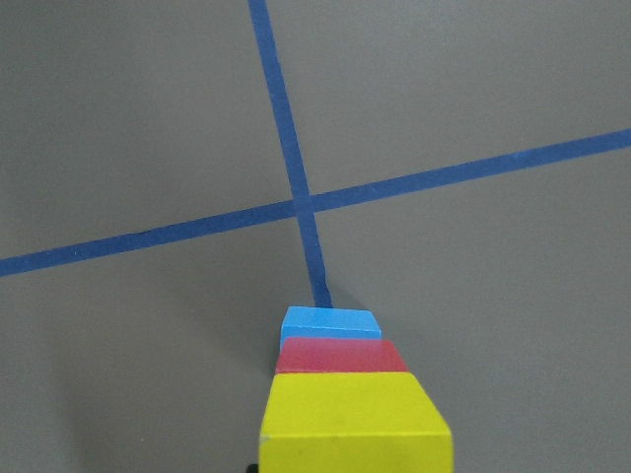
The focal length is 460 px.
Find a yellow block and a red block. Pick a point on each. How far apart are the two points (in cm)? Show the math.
Yellow block: at (329, 423), depth ~ 13.0 cm
Red block: at (303, 355), depth ~ 18.7 cm
Difference in the image plane ~ 1.0 cm
Depth difference = 18.7 - 13.0 = 5.7 cm
Distance = sqrt(difference in the image plane**2 + depth difference**2) = sqrt(1.0**2 + 5.7**2) = 5.8 cm
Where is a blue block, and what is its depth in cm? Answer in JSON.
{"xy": [318, 322], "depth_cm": 22.9}
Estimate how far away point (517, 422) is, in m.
0.268
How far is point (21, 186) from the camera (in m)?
0.269
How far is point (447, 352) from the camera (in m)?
0.267
